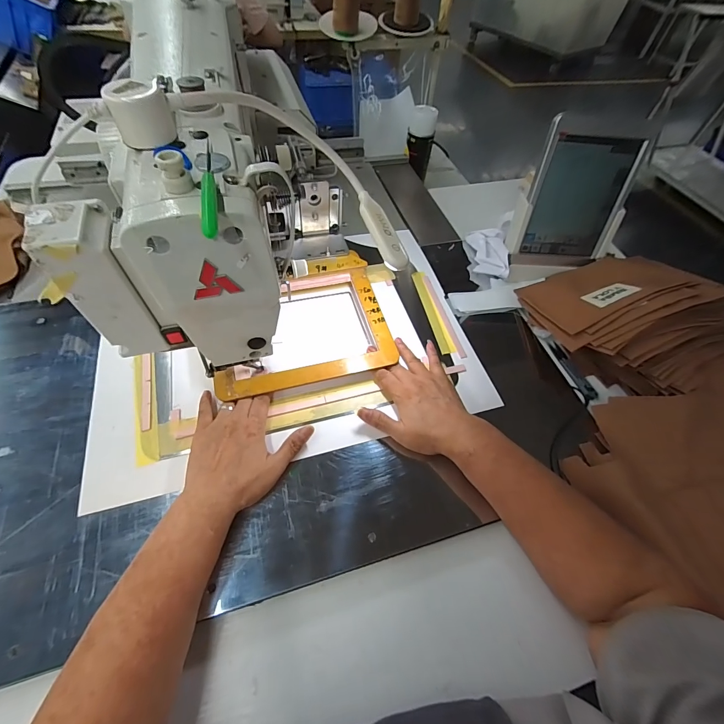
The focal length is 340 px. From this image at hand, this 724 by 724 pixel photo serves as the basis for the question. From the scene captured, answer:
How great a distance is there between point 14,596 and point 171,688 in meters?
0.179

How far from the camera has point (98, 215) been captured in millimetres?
242

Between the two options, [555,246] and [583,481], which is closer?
[583,481]

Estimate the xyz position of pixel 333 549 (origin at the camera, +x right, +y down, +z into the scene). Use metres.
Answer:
(-0.030, 0.195, 0.358)

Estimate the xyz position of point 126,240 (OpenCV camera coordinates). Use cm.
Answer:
(-15.6, -8.1, 22.8)

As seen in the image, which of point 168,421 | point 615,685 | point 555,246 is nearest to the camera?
point 615,685

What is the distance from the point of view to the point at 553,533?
12.57 inches

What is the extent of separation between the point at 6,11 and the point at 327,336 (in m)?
1.882

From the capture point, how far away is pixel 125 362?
0.452m

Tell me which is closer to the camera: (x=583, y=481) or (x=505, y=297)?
(x=583, y=481)

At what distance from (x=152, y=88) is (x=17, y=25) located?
72.64 inches

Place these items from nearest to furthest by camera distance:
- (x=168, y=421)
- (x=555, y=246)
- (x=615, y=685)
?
(x=615, y=685), (x=168, y=421), (x=555, y=246)

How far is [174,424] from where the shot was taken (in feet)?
1.353

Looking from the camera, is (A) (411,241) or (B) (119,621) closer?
(B) (119,621)

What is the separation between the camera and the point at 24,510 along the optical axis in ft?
1.146

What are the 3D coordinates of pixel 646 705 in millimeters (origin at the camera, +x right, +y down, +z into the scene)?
(180, 218, 218)

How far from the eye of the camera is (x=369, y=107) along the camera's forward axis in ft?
2.753

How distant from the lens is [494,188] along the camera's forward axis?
2.339 feet

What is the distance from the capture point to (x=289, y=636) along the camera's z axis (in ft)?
1.079

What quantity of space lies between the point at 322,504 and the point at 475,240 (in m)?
0.510

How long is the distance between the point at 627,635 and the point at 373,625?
20.7 cm

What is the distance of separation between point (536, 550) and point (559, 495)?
0.059m

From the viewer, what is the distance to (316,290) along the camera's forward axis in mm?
542
